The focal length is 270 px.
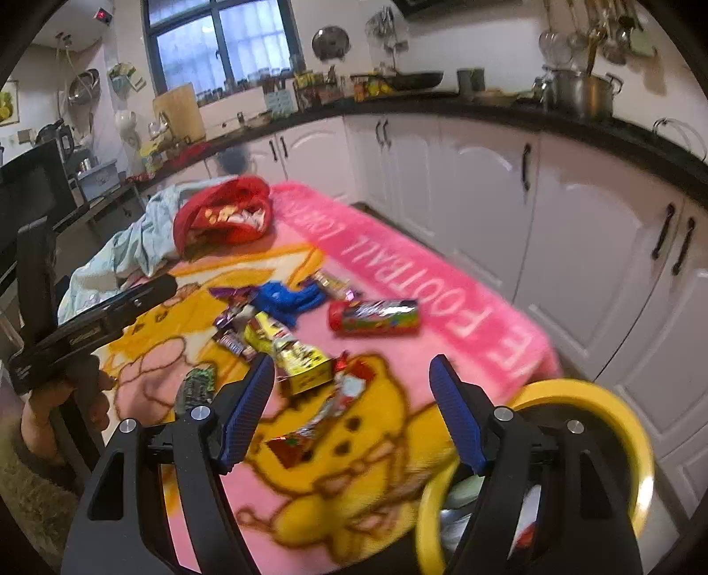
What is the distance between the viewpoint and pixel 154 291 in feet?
0.499

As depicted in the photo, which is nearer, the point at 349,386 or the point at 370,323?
the point at 349,386

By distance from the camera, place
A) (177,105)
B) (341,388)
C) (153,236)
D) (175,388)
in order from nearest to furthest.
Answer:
(341,388) < (175,388) < (153,236) < (177,105)

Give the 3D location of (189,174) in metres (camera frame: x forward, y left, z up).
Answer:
(1.194, 0.892, 0.636)

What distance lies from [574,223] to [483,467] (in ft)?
2.226

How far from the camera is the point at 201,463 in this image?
0.055 metres

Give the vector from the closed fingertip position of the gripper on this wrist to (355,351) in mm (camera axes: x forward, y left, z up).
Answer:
(131, -2, -23)

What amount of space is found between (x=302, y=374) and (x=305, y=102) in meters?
2.027

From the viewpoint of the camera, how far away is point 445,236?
1.048 m

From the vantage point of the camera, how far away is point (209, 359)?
0.915 feet

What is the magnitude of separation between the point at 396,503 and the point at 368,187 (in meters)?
1.589

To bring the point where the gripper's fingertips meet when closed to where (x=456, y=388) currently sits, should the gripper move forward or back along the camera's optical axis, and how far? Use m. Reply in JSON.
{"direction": "back", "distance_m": 0.038}

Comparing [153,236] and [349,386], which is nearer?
[349,386]

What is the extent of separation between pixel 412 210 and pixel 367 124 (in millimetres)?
507

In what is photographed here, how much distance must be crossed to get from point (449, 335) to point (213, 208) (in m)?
0.437

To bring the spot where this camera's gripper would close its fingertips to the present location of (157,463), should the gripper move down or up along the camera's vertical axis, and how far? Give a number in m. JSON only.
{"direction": "down", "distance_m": 0.021}

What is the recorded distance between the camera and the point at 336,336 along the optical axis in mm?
279

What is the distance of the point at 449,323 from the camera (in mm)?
264

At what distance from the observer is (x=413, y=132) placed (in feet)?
3.006

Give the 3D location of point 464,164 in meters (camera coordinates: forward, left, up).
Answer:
(0.757, -0.364, 0.407)

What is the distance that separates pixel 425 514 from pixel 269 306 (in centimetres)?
26.6

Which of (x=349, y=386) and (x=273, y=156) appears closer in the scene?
(x=349, y=386)

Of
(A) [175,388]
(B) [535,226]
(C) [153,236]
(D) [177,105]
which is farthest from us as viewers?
(D) [177,105]

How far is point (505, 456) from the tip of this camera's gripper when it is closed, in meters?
0.085

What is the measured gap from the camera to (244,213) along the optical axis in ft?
1.415

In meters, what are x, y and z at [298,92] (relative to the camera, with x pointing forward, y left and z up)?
(1.585, 0.392, 1.454)

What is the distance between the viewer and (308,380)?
8.65 inches
